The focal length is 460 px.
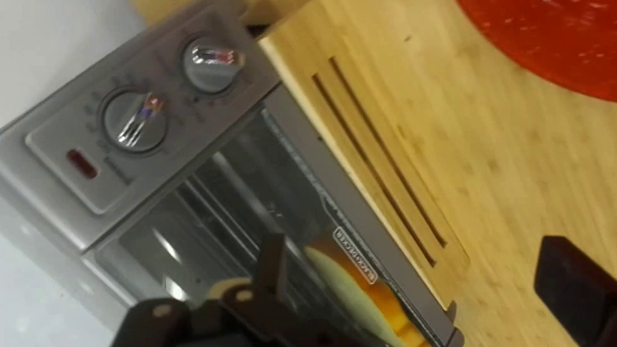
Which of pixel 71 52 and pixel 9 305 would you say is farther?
pixel 71 52

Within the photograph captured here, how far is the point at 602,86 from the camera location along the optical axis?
10.37 inches

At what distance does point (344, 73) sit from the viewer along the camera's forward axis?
38.8cm

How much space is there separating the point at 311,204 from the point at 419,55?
14.9cm

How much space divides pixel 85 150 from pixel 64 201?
0.032 m

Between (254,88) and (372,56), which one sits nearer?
(254,88)

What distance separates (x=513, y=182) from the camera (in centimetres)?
37.2

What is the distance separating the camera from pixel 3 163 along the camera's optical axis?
0.853ft

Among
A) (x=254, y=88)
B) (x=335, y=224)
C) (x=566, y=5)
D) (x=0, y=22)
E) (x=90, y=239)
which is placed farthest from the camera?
(x=0, y=22)

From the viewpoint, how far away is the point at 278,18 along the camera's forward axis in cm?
40.7

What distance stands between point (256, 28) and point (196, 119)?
109mm

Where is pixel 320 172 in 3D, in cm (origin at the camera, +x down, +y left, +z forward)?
(-0.1, -1.0, 38.4)

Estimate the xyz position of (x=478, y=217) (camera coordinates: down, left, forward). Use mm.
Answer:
(41, -157, 421)

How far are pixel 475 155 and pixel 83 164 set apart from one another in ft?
0.938

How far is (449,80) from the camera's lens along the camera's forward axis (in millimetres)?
346

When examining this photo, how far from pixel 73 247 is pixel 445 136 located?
283mm

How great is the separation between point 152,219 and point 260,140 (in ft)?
0.334

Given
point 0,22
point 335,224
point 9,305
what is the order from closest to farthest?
point 335,224 → point 9,305 → point 0,22

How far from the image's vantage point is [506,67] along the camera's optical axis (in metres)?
0.315

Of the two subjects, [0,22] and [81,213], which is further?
[0,22]

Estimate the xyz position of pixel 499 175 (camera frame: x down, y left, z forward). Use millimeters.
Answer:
(2, -157, 376)

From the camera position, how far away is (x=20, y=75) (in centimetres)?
53.1

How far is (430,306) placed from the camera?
0.458 m
